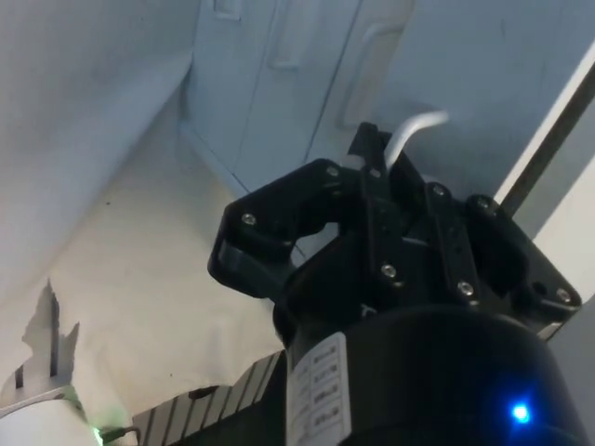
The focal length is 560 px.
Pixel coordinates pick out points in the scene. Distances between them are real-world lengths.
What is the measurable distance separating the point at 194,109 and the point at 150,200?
12.2 cm

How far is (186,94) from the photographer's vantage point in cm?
52.6

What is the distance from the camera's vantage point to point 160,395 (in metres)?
0.890

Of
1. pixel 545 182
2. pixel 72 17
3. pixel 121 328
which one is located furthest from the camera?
pixel 121 328

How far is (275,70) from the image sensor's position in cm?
41.8

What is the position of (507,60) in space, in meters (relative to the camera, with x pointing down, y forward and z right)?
(-0.071, 0.236, 0.086)

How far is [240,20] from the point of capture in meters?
0.438

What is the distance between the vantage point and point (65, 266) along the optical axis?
0.581 meters

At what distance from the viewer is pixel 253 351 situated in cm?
97.7

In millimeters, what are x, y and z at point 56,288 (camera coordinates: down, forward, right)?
(57, 588, -251)

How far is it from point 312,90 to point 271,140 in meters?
0.066

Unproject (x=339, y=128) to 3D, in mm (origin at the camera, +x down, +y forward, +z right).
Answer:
(-70, 378, 27)

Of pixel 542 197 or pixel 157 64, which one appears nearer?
pixel 542 197

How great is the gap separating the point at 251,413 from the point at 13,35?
901 millimetres

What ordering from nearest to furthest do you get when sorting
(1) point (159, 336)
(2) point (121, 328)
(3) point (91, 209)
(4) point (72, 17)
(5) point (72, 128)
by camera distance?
(4) point (72, 17) < (5) point (72, 128) < (3) point (91, 209) < (2) point (121, 328) < (1) point (159, 336)

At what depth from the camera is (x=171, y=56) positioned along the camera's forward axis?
49.2 cm

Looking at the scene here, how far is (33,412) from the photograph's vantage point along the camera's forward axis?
26.76 inches

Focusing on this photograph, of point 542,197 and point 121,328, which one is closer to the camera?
point 542,197

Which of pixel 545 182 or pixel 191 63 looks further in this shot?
pixel 191 63

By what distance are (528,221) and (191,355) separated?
67.2cm

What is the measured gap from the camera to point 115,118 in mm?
494

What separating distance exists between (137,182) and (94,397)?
0.303 meters

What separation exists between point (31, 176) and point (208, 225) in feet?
0.739
